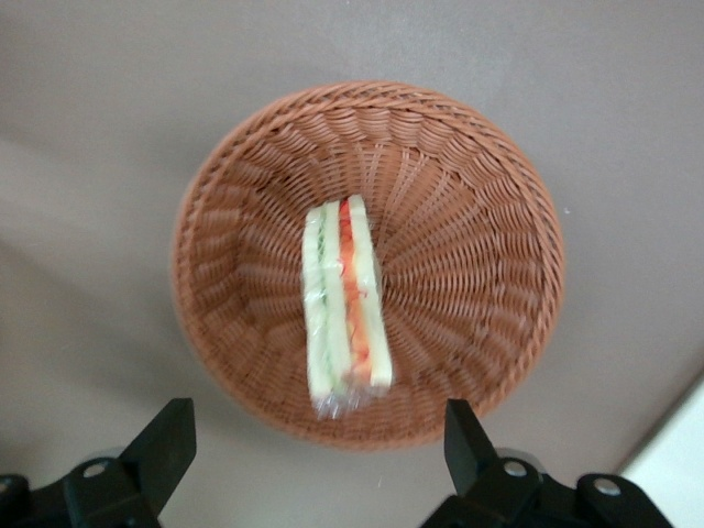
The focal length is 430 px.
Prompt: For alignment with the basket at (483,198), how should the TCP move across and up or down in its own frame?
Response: In the gripper's frame, pointing the fingers straight at the basket at (483,198) calls for a shift of 4.4 in to the right and 3.1 in up.

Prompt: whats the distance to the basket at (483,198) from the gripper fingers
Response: From the end effector fingertips to the basket at (483,198) it is 8.9 in.

